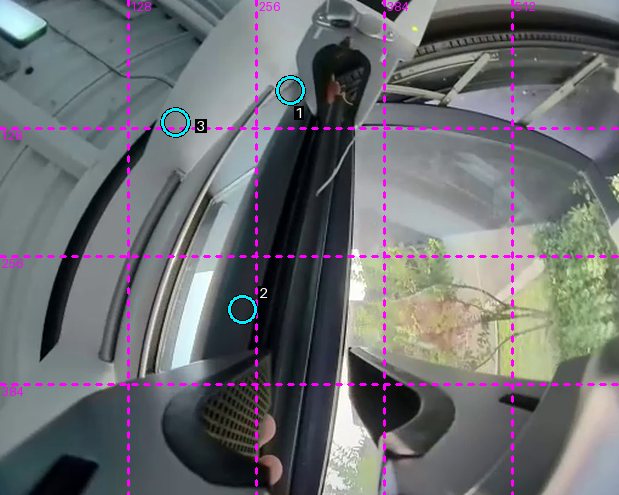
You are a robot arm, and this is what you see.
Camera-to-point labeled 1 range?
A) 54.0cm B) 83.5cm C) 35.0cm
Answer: C
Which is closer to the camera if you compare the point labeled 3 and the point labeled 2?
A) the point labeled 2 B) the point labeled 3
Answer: A
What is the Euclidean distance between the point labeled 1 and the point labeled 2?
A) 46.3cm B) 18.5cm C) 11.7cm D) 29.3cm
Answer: A
